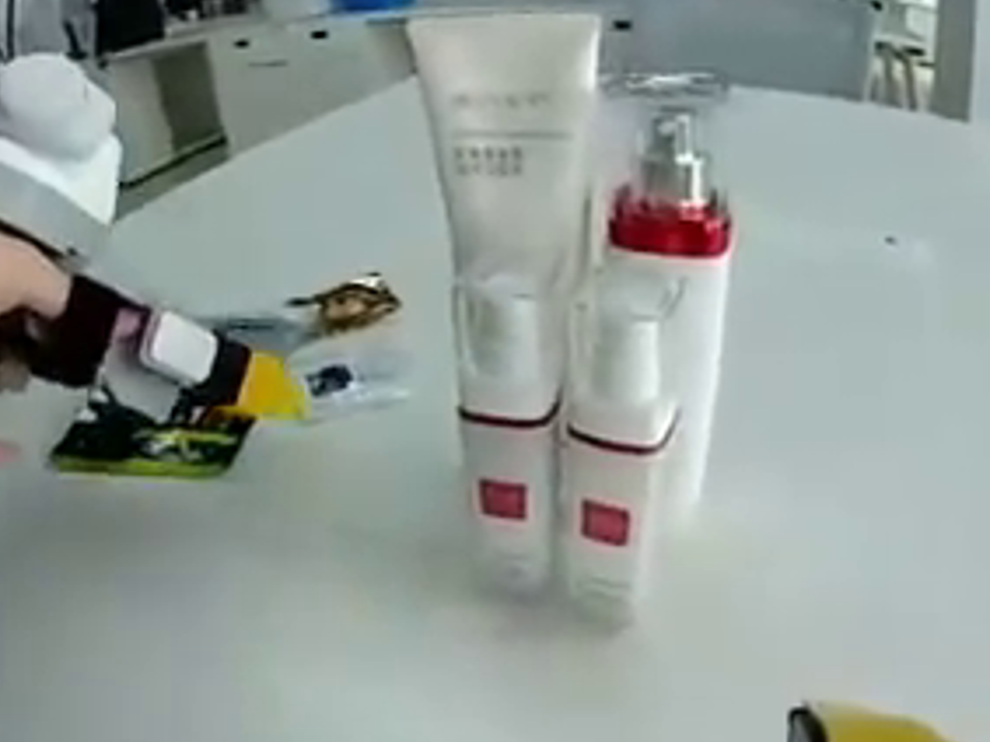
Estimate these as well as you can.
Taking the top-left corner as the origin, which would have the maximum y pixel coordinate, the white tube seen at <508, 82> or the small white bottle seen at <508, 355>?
The small white bottle
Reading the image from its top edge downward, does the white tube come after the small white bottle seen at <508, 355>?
No
